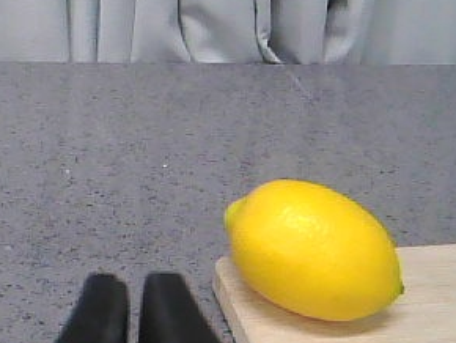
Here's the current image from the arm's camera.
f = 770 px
With 12 o'clock as straight ahead, which is closer to the direction of the lemon for a viewer in front of the camera looking back at it: 3 o'clock or 9 o'clock?

9 o'clock

Sliding the camera sideways to centre the lemon, which way should it move, left or right?

right

